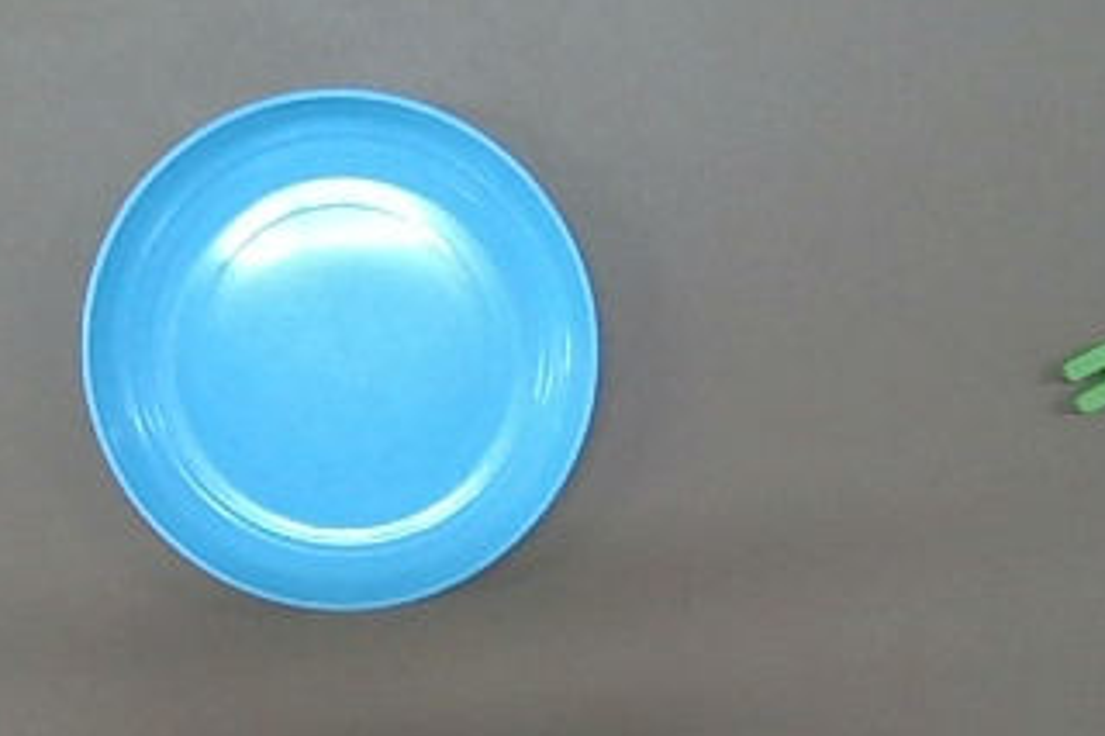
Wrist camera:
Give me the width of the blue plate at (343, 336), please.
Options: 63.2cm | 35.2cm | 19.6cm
19.6cm
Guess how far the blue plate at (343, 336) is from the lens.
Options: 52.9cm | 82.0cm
52.9cm
